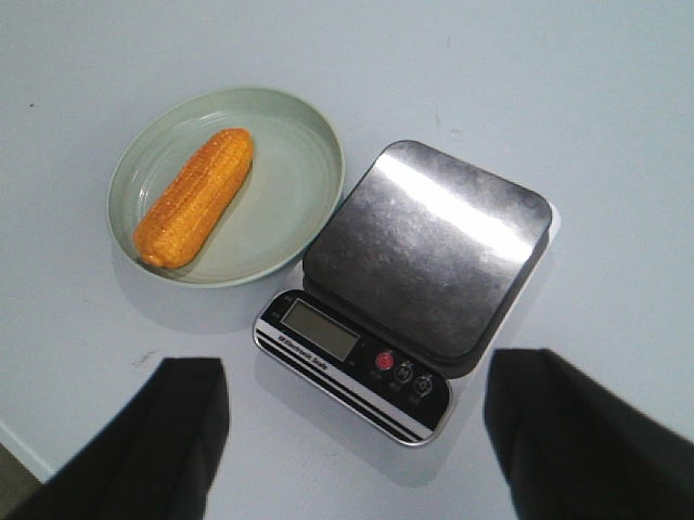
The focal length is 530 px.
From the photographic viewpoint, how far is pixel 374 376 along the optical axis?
346mm

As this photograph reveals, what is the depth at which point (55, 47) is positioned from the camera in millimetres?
587

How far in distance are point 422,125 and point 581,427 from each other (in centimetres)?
40.8

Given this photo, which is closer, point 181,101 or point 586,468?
point 586,468

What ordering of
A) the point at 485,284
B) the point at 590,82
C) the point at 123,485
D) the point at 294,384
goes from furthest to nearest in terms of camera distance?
the point at 590,82
the point at 294,384
the point at 485,284
the point at 123,485

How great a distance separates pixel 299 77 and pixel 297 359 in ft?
0.943

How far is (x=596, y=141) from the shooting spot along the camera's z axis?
1.448 ft

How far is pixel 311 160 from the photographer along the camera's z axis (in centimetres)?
45.4

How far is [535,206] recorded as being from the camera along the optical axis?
37.4 centimetres

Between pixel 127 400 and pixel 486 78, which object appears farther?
pixel 486 78

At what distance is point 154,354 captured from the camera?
1.309 ft

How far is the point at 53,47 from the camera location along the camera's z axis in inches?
23.13

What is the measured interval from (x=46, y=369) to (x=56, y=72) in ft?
1.083

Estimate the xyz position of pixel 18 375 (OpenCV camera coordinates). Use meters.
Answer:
(-0.244, 0.096, 0.405)

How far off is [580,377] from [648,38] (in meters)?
0.501

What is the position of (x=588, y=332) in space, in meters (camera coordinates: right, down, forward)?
(0.167, 0.058, 0.366)

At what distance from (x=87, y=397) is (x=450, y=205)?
297mm

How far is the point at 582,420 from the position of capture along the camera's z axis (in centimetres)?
8.9

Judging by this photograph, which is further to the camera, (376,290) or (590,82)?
(590,82)

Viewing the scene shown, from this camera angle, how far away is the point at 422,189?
393 millimetres

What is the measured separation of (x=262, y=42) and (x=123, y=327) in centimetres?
31.5

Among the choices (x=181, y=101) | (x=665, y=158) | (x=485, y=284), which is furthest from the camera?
(x=181, y=101)

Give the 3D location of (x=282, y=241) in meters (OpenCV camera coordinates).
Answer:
(-0.049, -0.005, 0.422)
